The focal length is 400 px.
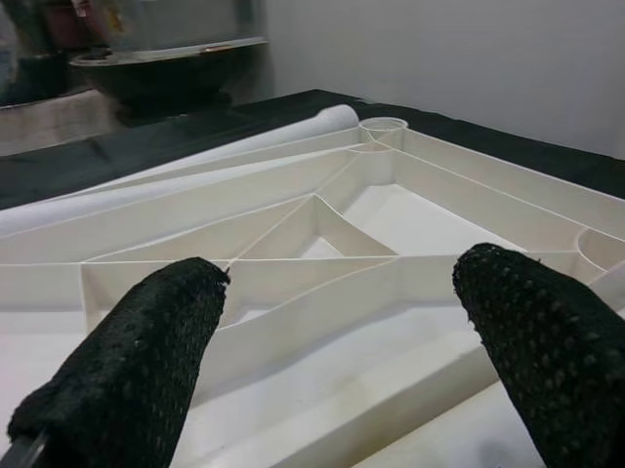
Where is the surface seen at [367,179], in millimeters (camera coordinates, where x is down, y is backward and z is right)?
(-49, -361, 45)

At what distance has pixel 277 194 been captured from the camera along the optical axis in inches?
12.98

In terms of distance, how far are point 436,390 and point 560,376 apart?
11.7 cm

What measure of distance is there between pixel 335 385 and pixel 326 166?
0.221 metres

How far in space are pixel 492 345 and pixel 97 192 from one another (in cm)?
32.7

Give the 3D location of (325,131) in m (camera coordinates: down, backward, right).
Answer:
(-0.111, -0.431, 0.009)

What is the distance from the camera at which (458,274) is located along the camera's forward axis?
0.342 feet

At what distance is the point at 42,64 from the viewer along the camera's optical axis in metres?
0.880

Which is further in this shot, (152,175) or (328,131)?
(328,131)

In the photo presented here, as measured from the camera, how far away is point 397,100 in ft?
2.103

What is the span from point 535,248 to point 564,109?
0.288 m

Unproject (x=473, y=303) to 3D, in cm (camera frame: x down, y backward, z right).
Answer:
(1.6, -9.5, 3.7)

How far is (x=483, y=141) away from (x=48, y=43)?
94.9 centimetres

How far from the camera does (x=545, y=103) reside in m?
0.478

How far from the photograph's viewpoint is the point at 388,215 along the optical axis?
0.320 meters

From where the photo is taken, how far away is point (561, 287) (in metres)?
0.073

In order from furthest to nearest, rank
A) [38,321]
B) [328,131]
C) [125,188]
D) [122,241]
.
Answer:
[328,131], [125,188], [122,241], [38,321]

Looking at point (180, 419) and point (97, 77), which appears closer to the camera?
point (180, 419)

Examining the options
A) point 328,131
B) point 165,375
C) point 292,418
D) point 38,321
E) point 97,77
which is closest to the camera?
point 165,375

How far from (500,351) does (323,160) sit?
0.945 ft

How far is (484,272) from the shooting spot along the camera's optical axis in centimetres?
9.1

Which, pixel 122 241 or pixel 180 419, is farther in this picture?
pixel 122 241

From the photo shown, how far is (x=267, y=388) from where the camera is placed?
0.574ft
